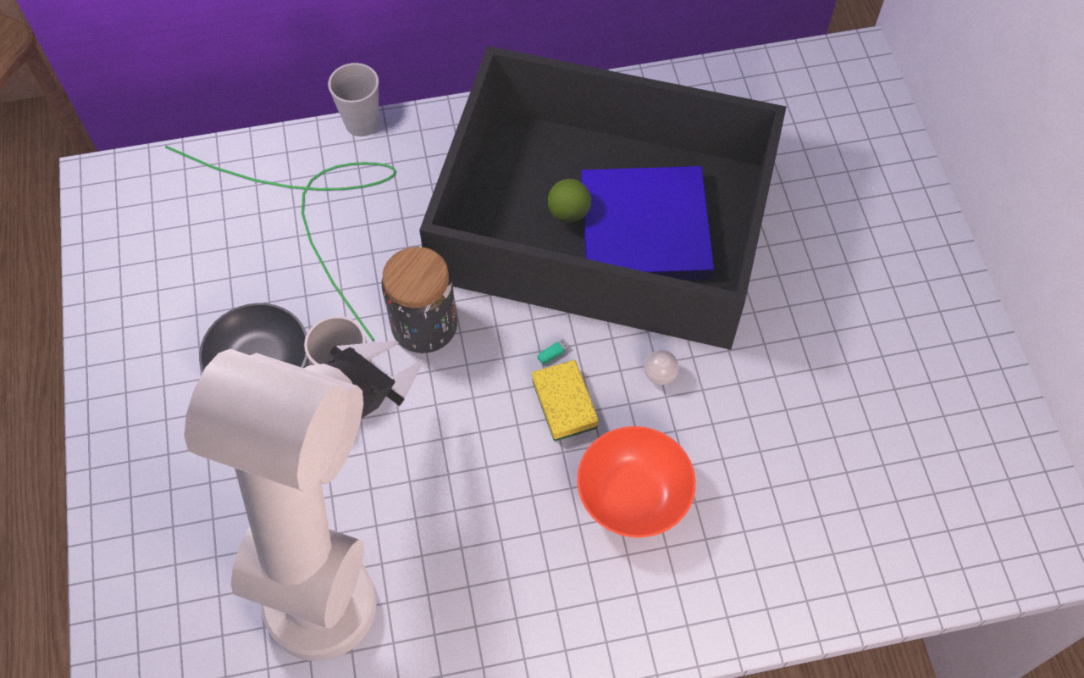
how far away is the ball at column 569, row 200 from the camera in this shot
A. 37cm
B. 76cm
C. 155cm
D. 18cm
C
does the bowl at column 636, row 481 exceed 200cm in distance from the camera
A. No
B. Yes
A
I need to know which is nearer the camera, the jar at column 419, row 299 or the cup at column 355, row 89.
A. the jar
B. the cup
A
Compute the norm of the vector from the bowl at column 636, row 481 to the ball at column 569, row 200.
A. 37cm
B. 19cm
A
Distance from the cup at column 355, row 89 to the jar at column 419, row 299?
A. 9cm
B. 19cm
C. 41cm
C
